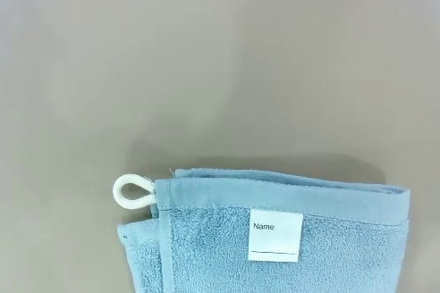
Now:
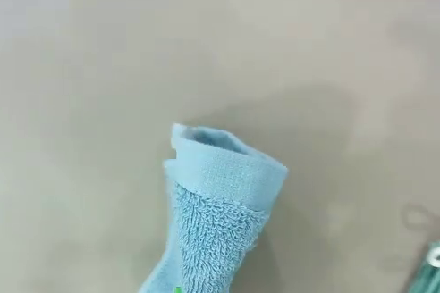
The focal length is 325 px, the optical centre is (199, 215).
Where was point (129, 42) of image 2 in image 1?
[186, 102]
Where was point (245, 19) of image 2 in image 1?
[356, 44]
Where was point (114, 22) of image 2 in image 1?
[142, 72]
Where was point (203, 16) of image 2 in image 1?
[298, 44]
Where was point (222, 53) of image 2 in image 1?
[342, 99]
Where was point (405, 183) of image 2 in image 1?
out of view
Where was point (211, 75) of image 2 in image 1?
[336, 133]
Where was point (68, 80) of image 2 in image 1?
[92, 183]
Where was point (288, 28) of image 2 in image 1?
[406, 52]
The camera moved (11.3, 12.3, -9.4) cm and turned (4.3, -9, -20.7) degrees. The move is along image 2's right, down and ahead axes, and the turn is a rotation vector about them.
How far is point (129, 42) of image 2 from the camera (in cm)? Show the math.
Same point in image 1: (186, 102)
Lens distortion: too large to triangulate
Estimated depth ≈ 28.3 cm
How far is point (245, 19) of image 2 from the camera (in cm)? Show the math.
Same point in image 1: (356, 44)
Lens distortion: too large to triangulate
Estimated depth ≈ 24.7 cm
